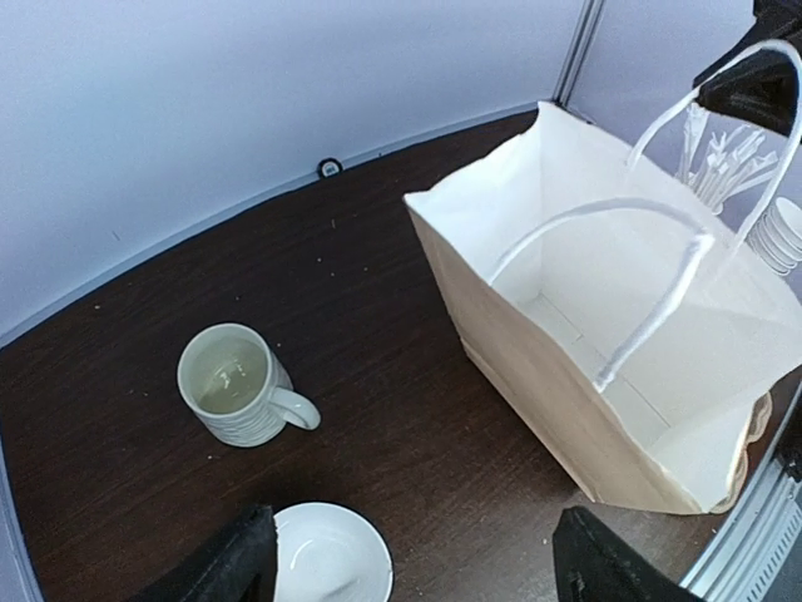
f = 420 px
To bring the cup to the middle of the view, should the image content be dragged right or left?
right
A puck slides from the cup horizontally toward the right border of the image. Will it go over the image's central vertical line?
yes
